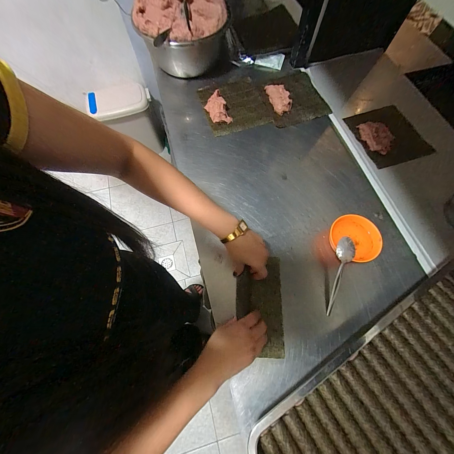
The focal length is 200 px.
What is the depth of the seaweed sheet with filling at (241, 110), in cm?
62.6
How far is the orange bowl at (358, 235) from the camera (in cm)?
45.9
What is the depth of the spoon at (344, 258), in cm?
42.8
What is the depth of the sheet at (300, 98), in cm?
63.3
